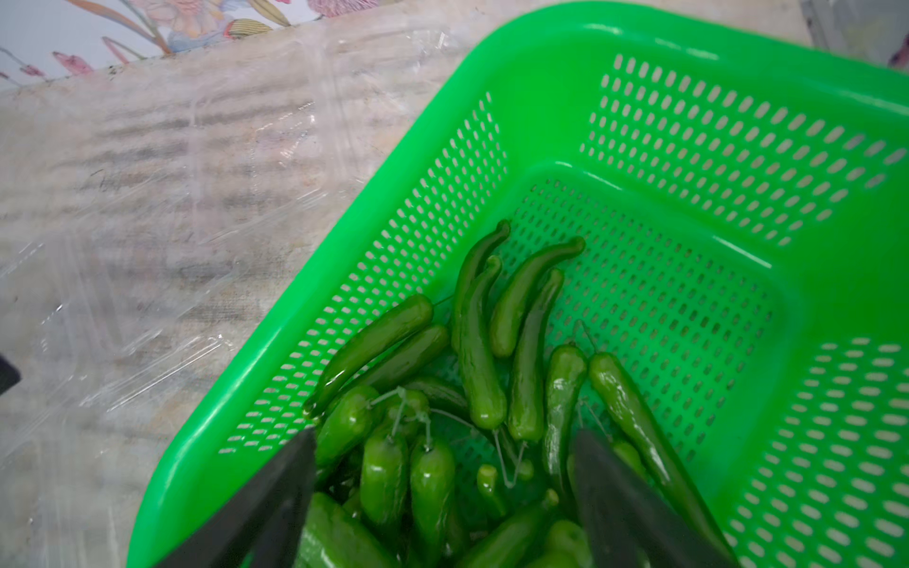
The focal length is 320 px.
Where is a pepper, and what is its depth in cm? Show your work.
Location: (509, 310)
Edge pixels: (491, 345), (561, 244)
Span in pixels = √((561 − 491)² + (345 − 244)²) = 123 px
Actual span ≈ 8.2 cm
Distance = focal length × actual span ÷ span in pixels = 320 × 8.2 ÷ 123 = 21.3 cm
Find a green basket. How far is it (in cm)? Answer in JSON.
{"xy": [702, 145], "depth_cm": 18.5}
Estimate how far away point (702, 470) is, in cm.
17.9
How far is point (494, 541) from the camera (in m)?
0.151
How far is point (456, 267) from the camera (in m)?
0.247
